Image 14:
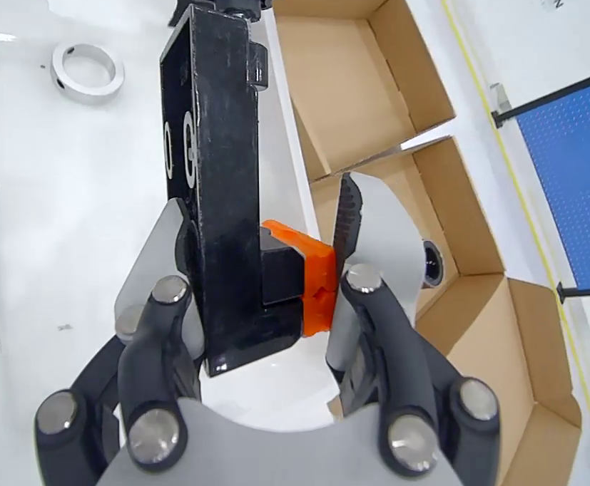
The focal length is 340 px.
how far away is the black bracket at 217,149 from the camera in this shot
Around 9.6 cm.
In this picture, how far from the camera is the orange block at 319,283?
Around 11.8 cm.
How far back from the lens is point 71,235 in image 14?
Around 22.9 cm.
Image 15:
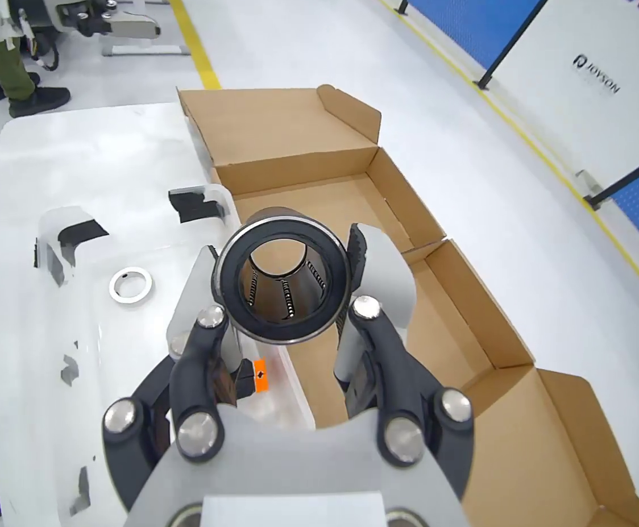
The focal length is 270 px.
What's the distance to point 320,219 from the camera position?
Around 47.1 cm.
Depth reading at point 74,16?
Around 23.7 cm.
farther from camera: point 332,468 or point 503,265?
Point 503,265.
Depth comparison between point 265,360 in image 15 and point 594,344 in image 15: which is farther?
Point 594,344 in image 15.
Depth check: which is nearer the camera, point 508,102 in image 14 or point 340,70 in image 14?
Point 340,70 in image 14.
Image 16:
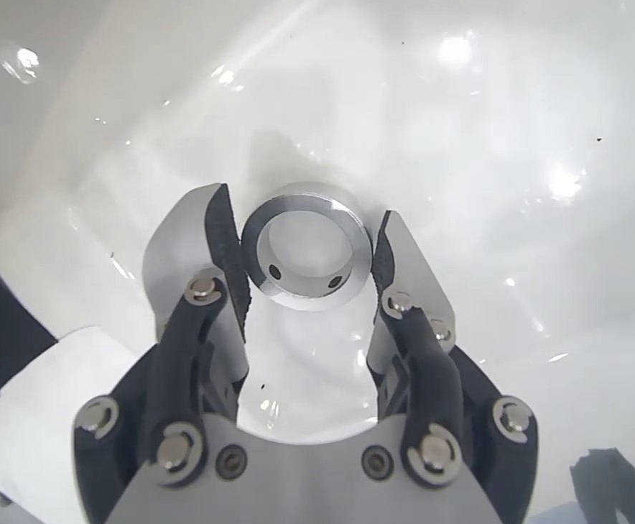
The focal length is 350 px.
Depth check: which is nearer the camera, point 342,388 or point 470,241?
Point 470,241.
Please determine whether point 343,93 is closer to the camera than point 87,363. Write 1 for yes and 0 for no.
1
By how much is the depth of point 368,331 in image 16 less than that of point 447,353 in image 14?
20.0 cm.
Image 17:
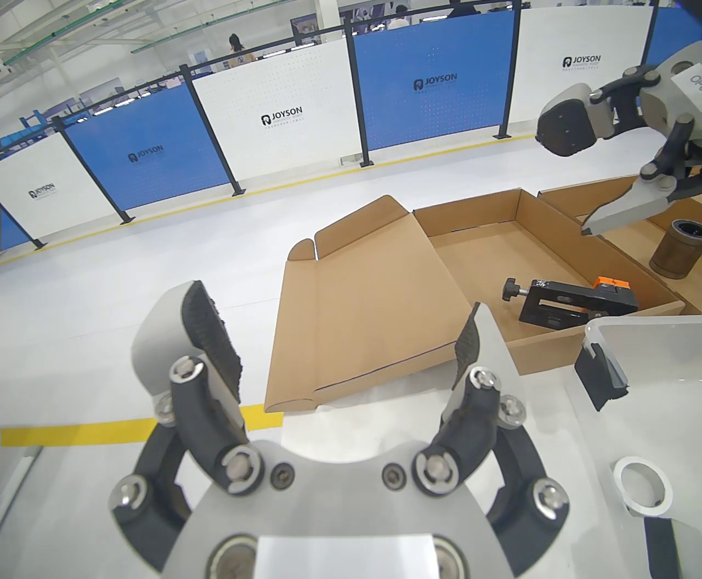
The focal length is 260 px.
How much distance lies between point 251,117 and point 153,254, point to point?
Around 151.6 cm.
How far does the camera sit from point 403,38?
Around 207.6 cm.
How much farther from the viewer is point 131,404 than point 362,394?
Around 78.3 cm.
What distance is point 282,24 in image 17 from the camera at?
Around 251.7 cm.
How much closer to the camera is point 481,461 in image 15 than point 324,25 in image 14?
13.0 cm.
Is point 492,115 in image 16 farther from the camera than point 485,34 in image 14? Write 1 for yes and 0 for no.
0
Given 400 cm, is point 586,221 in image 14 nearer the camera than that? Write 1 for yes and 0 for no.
1
